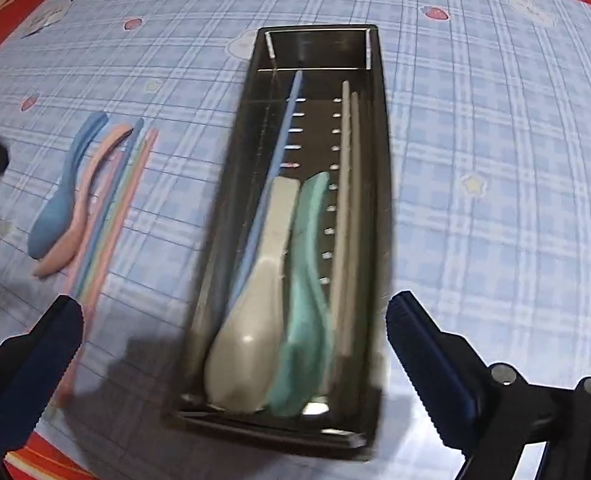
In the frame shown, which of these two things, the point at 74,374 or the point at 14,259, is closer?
the point at 74,374

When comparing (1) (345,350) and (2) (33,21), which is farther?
(2) (33,21)

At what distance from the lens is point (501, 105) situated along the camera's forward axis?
263mm

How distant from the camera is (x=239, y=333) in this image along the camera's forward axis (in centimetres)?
18.5

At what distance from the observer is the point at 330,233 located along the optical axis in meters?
0.233

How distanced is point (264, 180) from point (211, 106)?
93 mm

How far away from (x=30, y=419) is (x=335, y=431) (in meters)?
0.148

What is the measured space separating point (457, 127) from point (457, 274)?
115 mm

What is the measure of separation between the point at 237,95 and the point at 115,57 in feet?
0.586

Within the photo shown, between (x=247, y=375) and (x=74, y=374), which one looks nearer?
(x=247, y=375)

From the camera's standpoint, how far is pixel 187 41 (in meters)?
0.340

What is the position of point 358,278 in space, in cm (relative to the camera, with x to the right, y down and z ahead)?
(3.7, 2.2, 21.7)

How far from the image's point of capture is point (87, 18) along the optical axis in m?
0.407

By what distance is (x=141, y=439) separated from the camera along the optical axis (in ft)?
0.613

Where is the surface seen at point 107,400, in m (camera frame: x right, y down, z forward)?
(-0.110, 0.104, 0.198)

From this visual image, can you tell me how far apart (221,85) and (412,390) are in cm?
27.6

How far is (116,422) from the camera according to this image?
0.191 m

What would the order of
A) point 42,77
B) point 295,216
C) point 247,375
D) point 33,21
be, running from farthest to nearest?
point 33,21 > point 42,77 > point 295,216 > point 247,375

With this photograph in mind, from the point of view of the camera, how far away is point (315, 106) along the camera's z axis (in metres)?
0.280

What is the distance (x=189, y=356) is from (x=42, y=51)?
1.585ft

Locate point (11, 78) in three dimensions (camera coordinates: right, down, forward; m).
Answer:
(-0.382, -0.212, 0.371)

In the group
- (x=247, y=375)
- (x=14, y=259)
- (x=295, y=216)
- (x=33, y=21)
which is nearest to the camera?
(x=247, y=375)

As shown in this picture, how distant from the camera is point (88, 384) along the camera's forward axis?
20.2 centimetres
